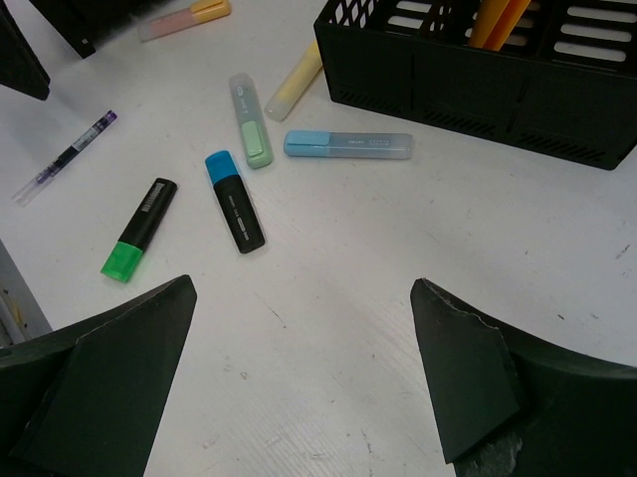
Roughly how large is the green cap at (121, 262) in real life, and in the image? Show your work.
Physical span ≈ 3.2 cm
Opposite edges: (113, 278), (131, 246)
Span in the image = √((131 − 113)² + (278 − 246)²) = 37 px
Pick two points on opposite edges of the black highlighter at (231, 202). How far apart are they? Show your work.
Physical span ≈ 2.7 cm
Opposite edges: (220, 207), (248, 196)
Span in the image = √((248 − 220)² + (207 − 196)²) = 30 px
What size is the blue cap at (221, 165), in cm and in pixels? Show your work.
Physical span ≈ 2.5 cm
Opposite edges: (208, 171), (233, 161)
Span in the image = √((233 − 208)² + (171 − 161)²) = 27 px
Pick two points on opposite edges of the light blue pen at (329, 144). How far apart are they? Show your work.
Physical span ≈ 11.4 cm
Opposite edges: (285, 143), (412, 146)
Span in the image = √((412 − 285)² + (146 − 143)²) = 127 px
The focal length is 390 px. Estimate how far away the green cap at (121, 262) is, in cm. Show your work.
Distance = focal length × physical span ÷ span in the image = 390 × 3.2 ÷ 37 = 33.7 cm
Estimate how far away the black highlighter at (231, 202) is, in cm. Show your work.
Distance = focal length × physical span ÷ span in the image = 390 × 2.7 ÷ 30 = 35.1 cm
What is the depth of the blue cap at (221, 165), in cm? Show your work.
Distance = focal length × physical span ÷ span in the image = 390 × 2.5 ÷ 27 = 36.1 cm
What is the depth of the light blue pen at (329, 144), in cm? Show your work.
Distance = focal length × physical span ÷ span in the image = 390 × 11.4 ÷ 127 = 35.0 cm
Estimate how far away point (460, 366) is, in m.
0.102
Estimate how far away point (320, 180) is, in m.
0.355
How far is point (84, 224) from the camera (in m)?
0.391
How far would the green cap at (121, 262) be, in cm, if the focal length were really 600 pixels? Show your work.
Distance = focal length × physical span ÷ span in the image = 600 × 3.2 ÷ 37 = 51.9 cm
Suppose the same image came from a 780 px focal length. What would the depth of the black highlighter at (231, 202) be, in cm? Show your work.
Distance = focal length × physical span ÷ span in the image = 780 × 2.7 ÷ 30 = 70.2 cm
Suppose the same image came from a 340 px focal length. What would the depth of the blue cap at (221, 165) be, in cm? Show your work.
Distance = focal length × physical span ÷ span in the image = 340 × 2.5 ÷ 27 = 31.5 cm
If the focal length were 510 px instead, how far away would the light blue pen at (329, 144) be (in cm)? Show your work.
Distance = focal length × physical span ÷ span in the image = 510 × 11.4 ÷ 127 = 45.8 cm
